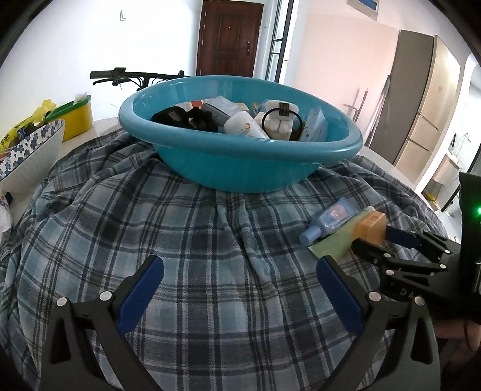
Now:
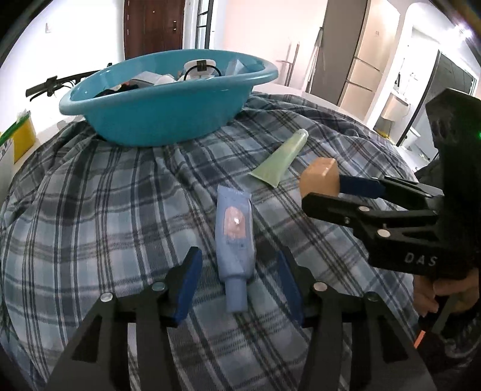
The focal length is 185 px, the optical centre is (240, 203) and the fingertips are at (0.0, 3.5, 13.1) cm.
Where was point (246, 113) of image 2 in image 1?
[319, 174]
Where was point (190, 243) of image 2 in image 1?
[237, 318]
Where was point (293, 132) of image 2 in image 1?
[362, 209]
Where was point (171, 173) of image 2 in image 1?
[232, 231]
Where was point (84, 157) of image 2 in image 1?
[138, 177]
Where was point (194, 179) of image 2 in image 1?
[255, 248]
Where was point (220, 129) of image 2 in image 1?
[291, 187]
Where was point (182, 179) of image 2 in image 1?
[242, 243]
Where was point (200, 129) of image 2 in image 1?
[270, 186]
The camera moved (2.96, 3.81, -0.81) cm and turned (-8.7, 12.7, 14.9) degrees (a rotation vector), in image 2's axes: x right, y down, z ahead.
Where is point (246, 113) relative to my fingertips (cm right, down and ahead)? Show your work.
In image 1: (319, 174)
Lens distortion: too large to triangulate
Depth ≈ 27.7 cm
Right of the camera ≈ 1.1 cm
Down from the camera ≈ -14.5 cm
Offset = (right, down, depth) − fingertips = (1.1, -14.5, 27.7) − (0.0, 3.5, 13.1) = (1.1, -18.0, 14.6) cm
Between the fingers? no
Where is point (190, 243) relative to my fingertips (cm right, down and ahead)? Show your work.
In image 1: (237, 318)
Lens distortion: too large to triangulate
Depth ≈ 14.3 cm
Right of the camera ≈ -4.0 cm
Down from the camera ≈ 3.2 cm
Offset = (right, down, depth) − fingertips = (-4.0, 3.2, 14.3) − (0.0, 3.5, 13.1) = (-4.0, -0.3, 1.2) cm
Between the fingers? maybe
